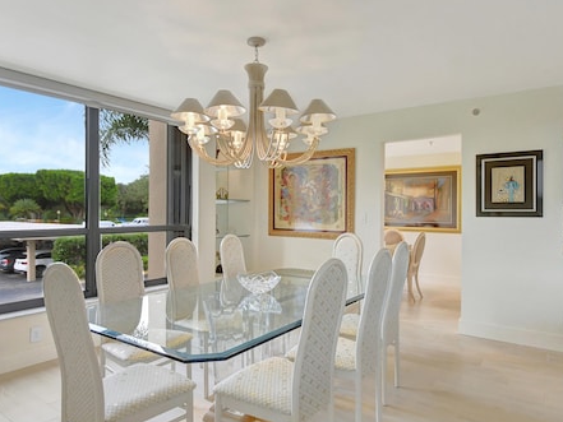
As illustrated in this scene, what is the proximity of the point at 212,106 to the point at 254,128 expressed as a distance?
34 centimetres

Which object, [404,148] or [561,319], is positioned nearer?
[561,319]

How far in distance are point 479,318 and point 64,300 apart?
3603mm

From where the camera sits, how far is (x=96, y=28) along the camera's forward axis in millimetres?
2308

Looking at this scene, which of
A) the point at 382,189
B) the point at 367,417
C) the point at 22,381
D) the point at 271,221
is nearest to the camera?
the point at 367,417

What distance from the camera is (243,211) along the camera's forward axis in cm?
542

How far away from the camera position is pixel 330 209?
15.6 feet

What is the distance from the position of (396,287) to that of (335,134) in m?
2.59

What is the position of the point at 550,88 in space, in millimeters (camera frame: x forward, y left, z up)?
(3242, -2424, 1102)

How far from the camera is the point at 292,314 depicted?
2.23 m

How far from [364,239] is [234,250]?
1640 millimetres

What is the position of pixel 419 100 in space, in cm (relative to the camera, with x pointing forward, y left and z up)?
(376, -141, 114)

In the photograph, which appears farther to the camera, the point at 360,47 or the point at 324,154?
the point at 324,154

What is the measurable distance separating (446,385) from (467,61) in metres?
2.36

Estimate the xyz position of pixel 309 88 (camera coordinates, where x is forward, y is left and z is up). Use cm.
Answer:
(341, -26, 112)

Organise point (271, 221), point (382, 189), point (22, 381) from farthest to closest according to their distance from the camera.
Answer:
point (271, 221) → point (382, 189) → point (22, 381)

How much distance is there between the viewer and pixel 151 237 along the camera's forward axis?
4.32 m

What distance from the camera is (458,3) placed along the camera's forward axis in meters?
1.90

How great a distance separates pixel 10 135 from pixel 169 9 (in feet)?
6.86

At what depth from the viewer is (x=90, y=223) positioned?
368cm

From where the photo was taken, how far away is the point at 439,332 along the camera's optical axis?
3873mm

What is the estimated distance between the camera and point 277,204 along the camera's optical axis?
5.22 metres

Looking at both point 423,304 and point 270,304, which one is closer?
point 270,304
